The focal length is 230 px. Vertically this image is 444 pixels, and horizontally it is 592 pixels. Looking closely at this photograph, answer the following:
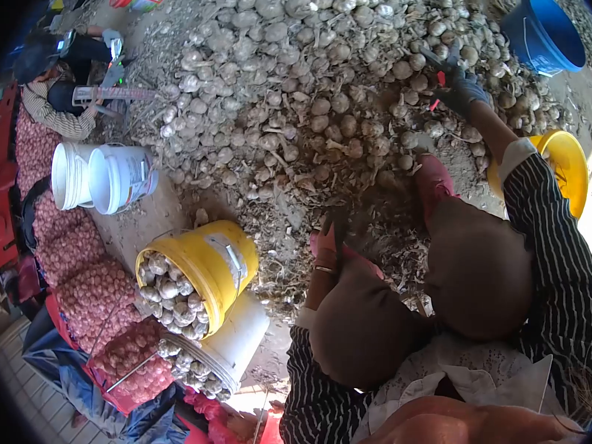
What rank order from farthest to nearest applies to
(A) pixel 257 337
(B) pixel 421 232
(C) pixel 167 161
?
(A) pixel 257 337
(C) pixel 167 161
(B) pixel 421 232

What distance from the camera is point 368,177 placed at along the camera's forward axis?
0.575 metres

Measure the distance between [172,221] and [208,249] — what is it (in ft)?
1.424

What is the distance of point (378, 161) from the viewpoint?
1.768 ft

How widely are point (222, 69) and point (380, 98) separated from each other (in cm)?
43.0

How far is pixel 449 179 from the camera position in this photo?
0.487m

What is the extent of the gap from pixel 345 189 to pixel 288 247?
26.9cm

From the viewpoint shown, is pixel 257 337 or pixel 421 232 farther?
pixel 257 337

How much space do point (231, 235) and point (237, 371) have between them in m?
0.441

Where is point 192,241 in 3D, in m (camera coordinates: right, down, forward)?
(-0.267, 0.051, 0.539)

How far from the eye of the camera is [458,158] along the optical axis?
0.491 meters

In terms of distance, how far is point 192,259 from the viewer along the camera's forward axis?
487 millimetres

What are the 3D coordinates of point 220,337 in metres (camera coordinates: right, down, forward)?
(-0.237, 0.353, 0.607)

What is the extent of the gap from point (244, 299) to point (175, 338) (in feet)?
0.992

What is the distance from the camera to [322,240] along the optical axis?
1.715ft

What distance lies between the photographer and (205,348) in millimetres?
549

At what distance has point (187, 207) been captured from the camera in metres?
0.816

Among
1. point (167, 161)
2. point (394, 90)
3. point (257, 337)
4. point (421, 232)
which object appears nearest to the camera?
point (394, 90)

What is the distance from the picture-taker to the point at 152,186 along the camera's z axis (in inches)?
32.22

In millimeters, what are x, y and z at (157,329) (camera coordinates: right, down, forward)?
(-626, 473, 791)

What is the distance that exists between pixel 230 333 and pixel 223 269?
242mm

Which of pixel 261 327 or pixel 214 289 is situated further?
pixel 261 327

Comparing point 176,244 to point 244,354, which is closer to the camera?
point 176,244
